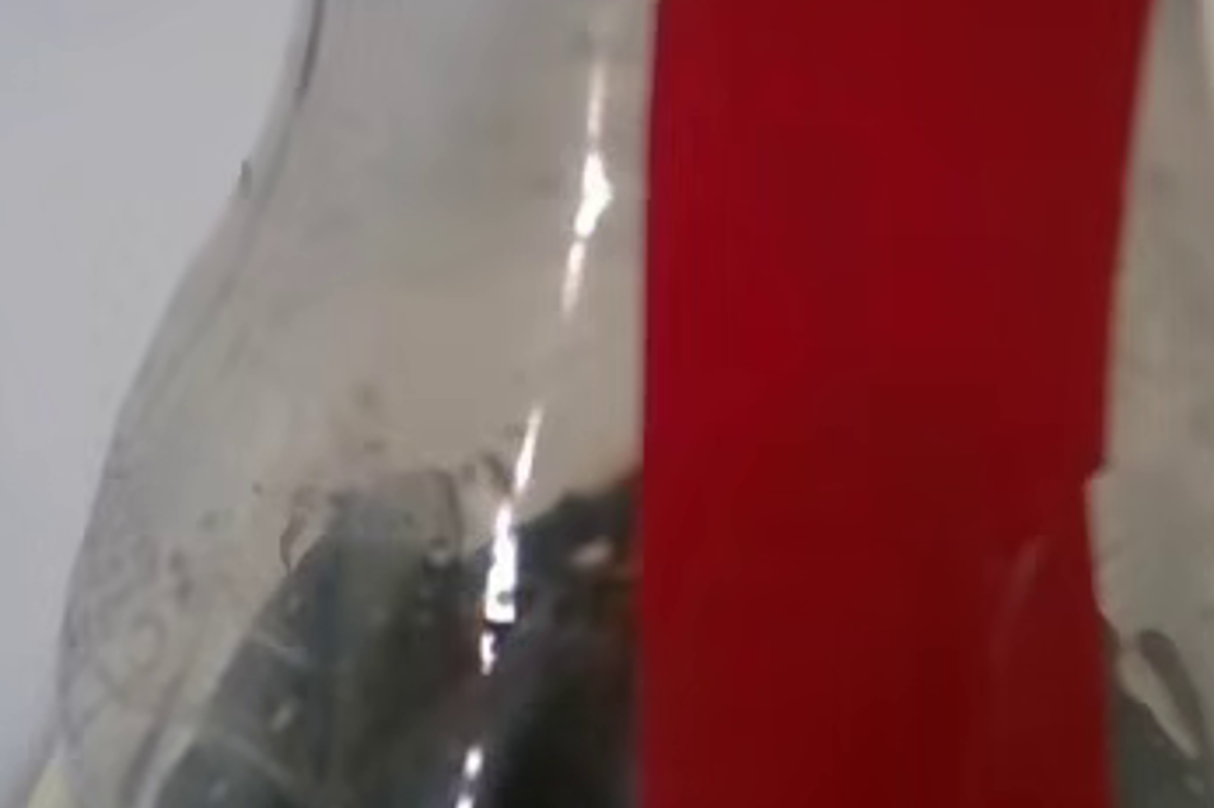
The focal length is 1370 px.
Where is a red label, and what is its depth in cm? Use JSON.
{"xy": [900, 50], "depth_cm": 14.7}
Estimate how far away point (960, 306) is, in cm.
12.3
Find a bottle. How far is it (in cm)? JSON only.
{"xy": [736, 683], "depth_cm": 7.7}
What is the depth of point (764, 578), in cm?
8.9
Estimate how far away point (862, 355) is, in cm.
11.7
